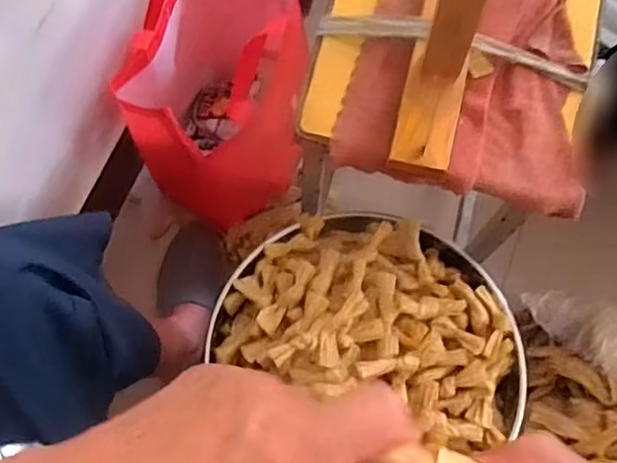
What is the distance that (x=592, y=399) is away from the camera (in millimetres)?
709

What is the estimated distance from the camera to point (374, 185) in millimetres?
1088

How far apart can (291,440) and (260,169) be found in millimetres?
631

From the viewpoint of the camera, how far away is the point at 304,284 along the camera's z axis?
1.801ft

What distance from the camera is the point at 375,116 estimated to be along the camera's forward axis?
51.4 centimetres

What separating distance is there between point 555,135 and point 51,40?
1.699 ft

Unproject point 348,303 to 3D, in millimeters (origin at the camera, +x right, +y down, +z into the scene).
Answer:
(35, 64, 532)

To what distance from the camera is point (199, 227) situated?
35.46 inches

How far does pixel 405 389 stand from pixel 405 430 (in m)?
0.308

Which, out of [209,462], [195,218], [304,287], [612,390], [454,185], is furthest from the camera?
[195,218]

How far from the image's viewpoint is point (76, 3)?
0.669 metres

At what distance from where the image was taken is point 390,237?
1.936 feet

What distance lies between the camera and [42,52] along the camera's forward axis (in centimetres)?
63.8

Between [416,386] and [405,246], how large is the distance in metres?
0.137

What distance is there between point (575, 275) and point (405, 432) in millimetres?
1028

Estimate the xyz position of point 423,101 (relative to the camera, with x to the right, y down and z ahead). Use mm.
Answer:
(90, -103, 491)

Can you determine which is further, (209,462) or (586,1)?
(586,1)

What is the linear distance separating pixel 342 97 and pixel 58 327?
304mm

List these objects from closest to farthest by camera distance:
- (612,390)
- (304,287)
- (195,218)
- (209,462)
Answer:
(209,462), (304,287), (612,390), (195,218)

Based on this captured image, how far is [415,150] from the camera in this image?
0.484 m

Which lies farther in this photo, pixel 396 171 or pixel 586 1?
pixel 586 1

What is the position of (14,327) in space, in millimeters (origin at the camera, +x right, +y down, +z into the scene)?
(-217, 71, 420)
